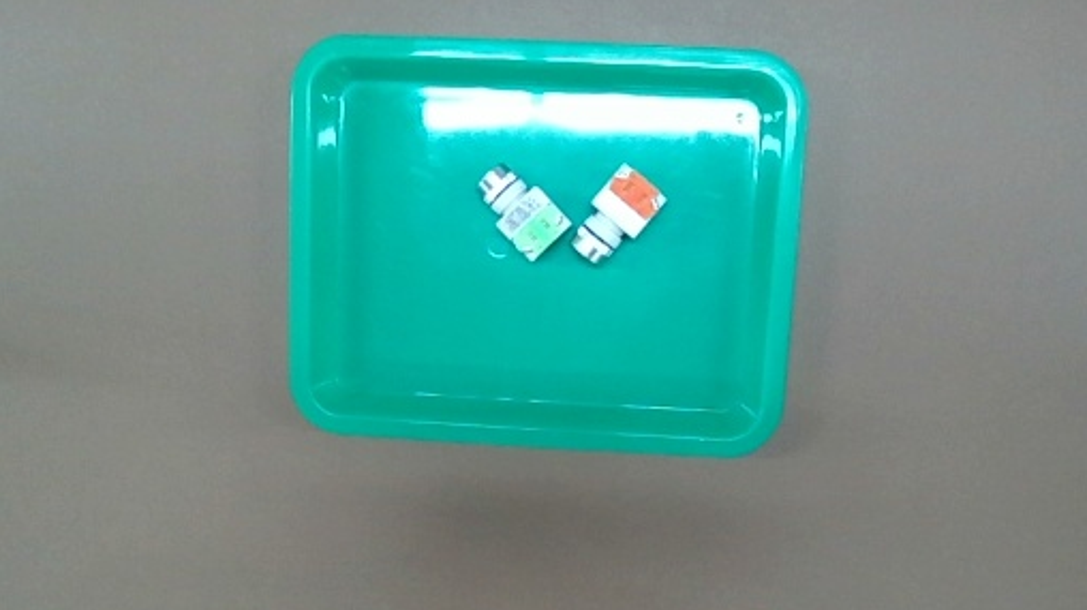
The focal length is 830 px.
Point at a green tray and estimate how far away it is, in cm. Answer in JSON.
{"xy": [341, 345], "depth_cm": 58.4}
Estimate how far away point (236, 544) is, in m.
0.612
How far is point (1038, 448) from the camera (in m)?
0.570
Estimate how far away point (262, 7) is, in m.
0.560
